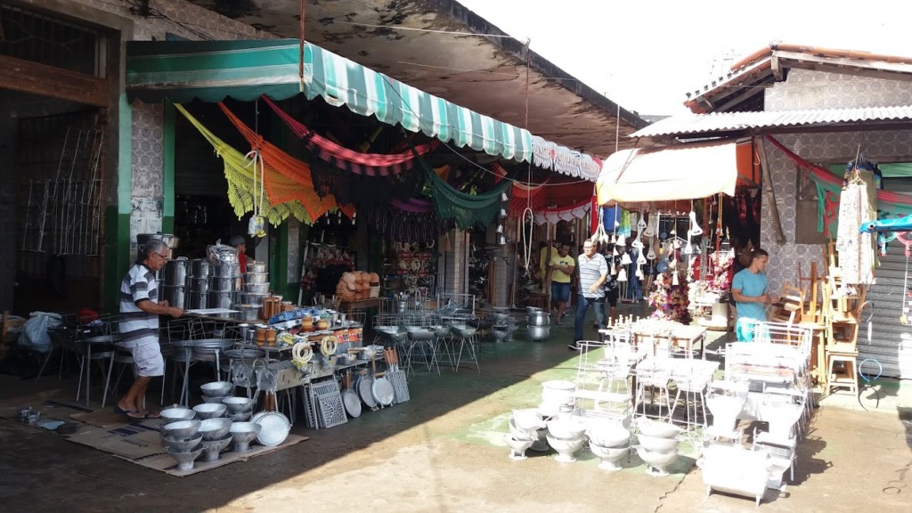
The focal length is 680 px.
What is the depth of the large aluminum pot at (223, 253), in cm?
762.9
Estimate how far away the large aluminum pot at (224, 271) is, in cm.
757.0
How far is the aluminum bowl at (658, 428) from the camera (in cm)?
552.3
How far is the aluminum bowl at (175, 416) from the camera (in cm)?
569.5
